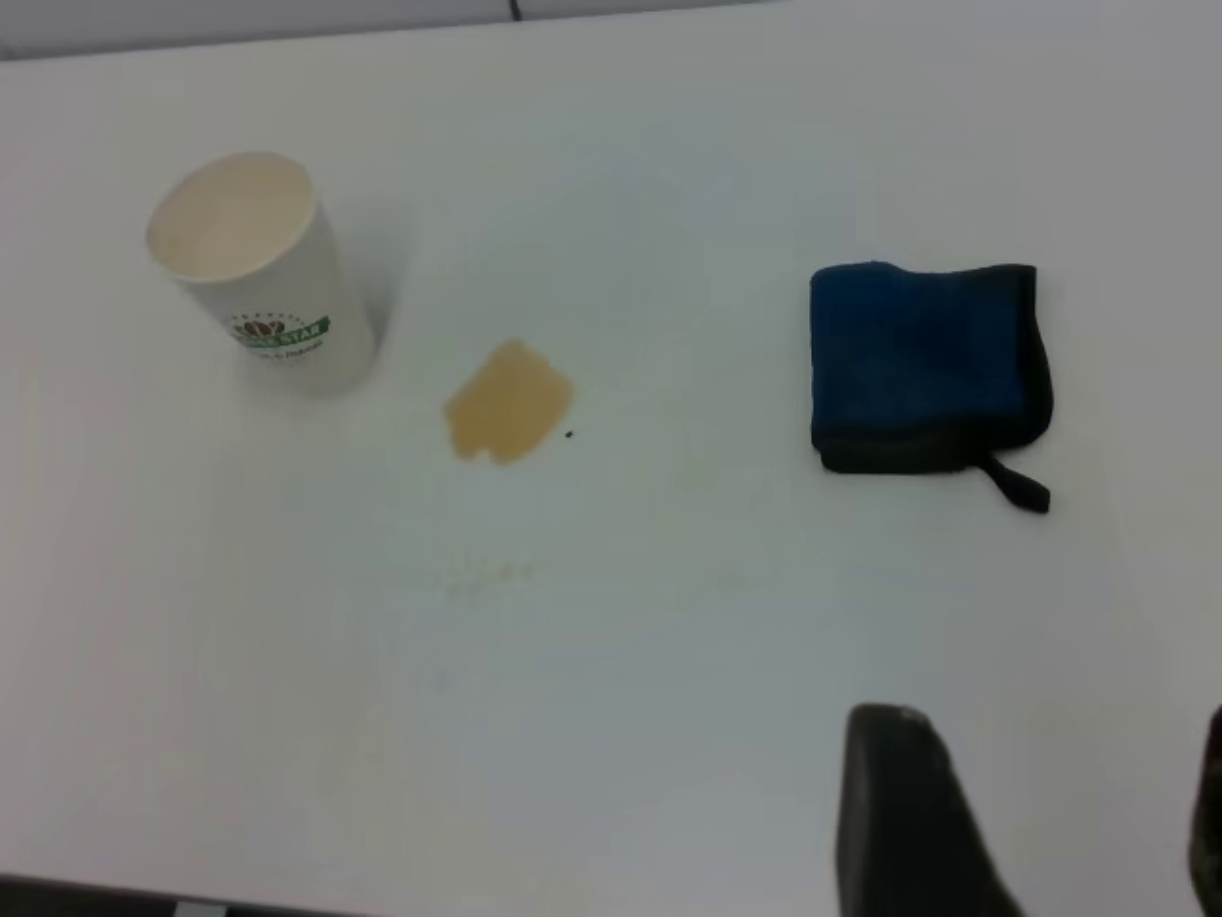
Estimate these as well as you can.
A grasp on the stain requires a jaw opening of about 69 mm.
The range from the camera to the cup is 524 mm.
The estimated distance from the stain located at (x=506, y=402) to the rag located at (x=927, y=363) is 212 mm.
